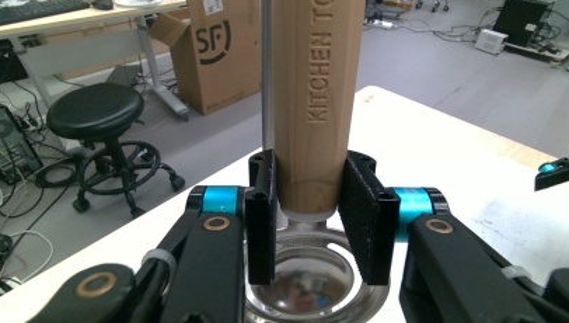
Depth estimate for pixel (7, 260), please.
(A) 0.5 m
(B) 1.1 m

B

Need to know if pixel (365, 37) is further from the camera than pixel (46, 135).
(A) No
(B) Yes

B

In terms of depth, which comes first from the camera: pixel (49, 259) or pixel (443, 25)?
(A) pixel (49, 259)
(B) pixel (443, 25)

A

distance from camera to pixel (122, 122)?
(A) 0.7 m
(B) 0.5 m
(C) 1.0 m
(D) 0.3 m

C

